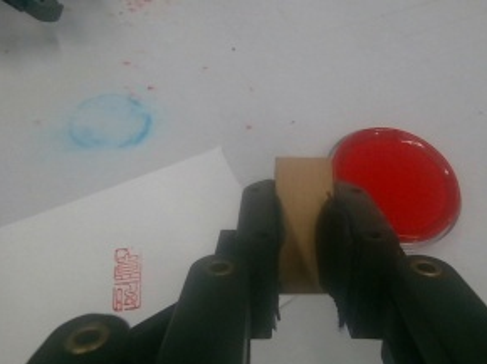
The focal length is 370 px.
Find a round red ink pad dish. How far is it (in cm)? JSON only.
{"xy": [387, 161], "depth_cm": 21.5}
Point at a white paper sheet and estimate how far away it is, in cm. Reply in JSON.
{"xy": [32, 274], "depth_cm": 17.6}
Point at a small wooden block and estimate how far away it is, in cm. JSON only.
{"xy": [303, 173], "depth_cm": 10.4}
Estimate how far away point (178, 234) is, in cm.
19.3
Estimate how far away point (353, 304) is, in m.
0.080
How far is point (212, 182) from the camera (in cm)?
21.1
